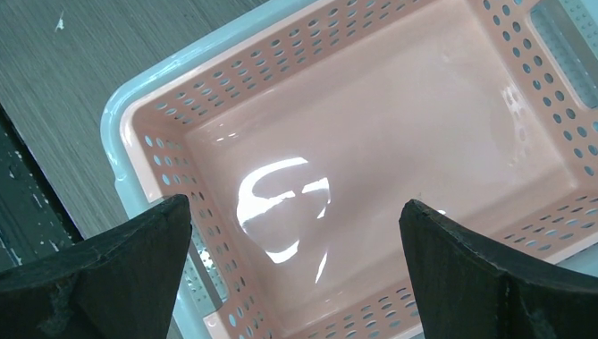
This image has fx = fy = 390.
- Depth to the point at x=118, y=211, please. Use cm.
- 38.5 cm
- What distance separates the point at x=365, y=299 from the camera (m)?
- 0.314 m
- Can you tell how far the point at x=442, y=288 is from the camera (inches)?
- 4.2 in
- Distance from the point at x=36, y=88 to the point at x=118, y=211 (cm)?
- 16.1 cm
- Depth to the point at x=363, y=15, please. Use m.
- 0.294 m
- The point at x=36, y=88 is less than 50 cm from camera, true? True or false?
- true
